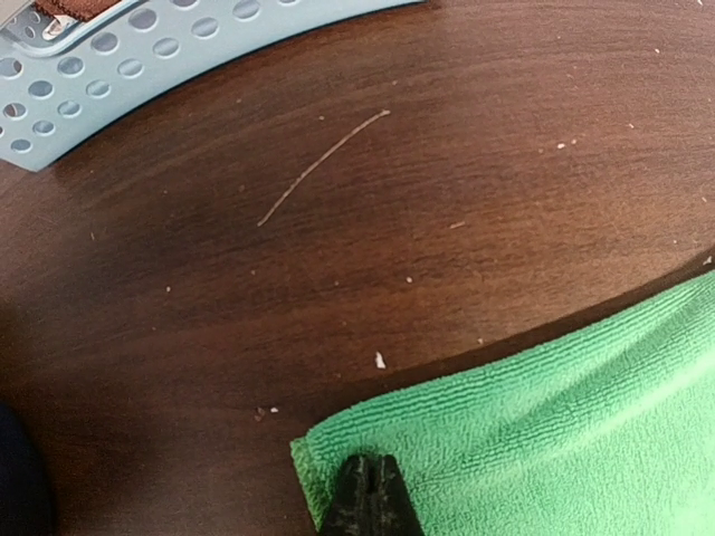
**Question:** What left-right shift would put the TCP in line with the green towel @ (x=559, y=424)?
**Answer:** right by 5 cm

